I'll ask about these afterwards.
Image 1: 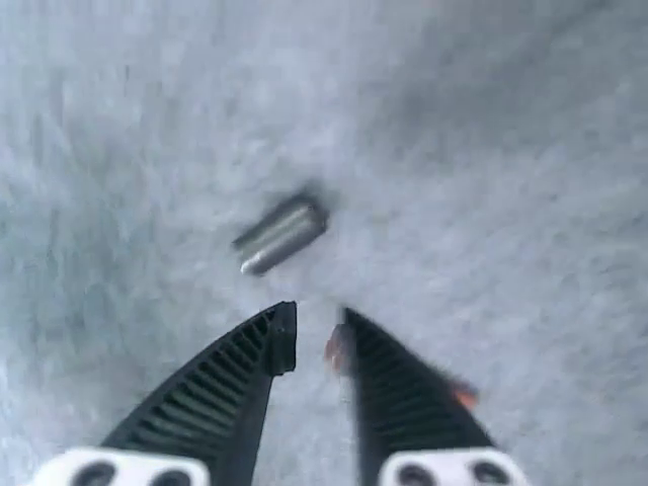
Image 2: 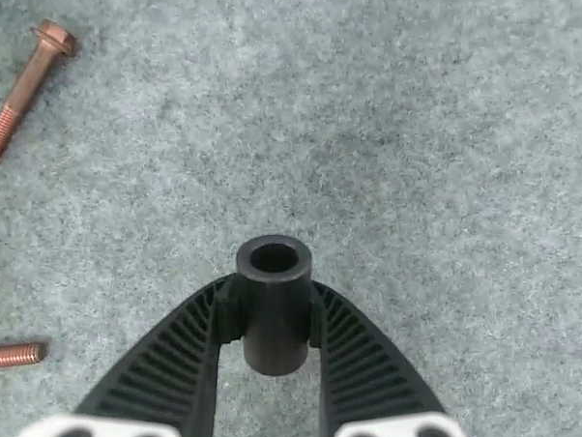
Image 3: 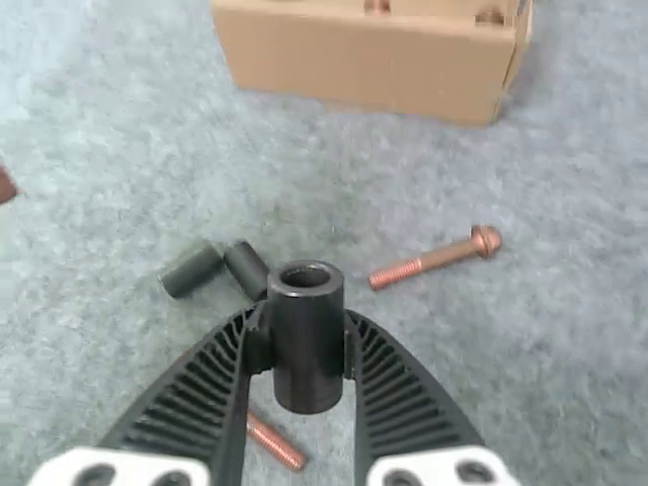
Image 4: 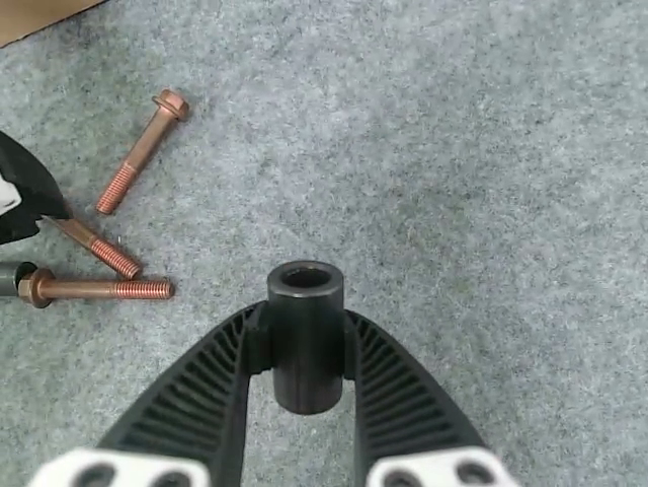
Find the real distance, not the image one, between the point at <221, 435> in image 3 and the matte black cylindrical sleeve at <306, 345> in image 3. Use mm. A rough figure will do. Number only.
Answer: 37
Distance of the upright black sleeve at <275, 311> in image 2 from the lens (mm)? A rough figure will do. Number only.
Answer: 114
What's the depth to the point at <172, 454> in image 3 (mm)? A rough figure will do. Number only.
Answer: 79
